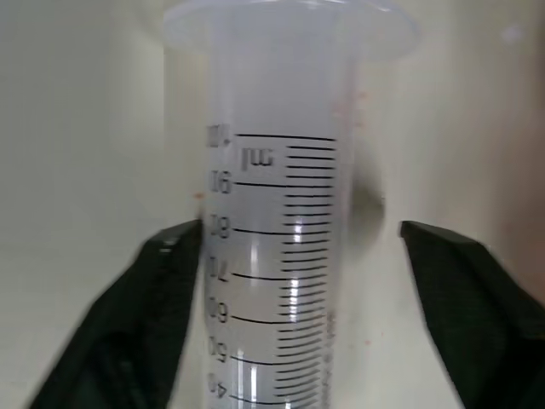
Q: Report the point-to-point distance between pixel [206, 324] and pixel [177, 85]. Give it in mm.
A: 72
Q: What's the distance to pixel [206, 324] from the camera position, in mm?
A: 96
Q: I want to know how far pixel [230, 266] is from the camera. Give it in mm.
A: 88
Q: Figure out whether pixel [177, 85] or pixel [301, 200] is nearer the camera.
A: pixel [301, 200]
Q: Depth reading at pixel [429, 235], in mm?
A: 85
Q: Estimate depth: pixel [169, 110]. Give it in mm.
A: 104
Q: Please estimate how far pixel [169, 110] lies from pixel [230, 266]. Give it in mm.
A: 53
